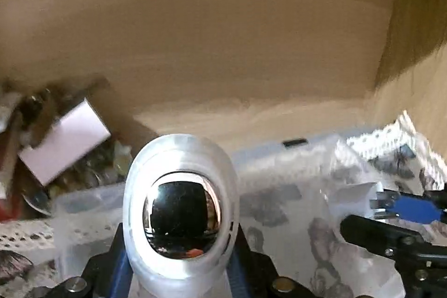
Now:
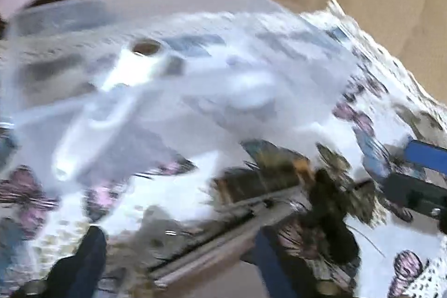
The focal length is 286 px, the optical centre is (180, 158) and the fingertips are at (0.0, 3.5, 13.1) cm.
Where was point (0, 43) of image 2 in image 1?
[43, 221]
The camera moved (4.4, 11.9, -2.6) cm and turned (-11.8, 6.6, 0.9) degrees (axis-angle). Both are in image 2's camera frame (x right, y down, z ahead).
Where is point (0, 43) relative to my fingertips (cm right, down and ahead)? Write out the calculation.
Match in image 1: (43, 221)
Lens distortion: too large to triangulate
Depth by eye ≈ 22.2 cm
Right of the camera ≈ -17.6 cm
Down from the camera ≈ -11.3 cm
From the fingertips = (right, down, depth) - fingertips = (-17.6, -11.3, 22.2) - (0.0, 3.5, 13.1) = (-17.6, -14.8, 9.1) cm
Between the fingers? no
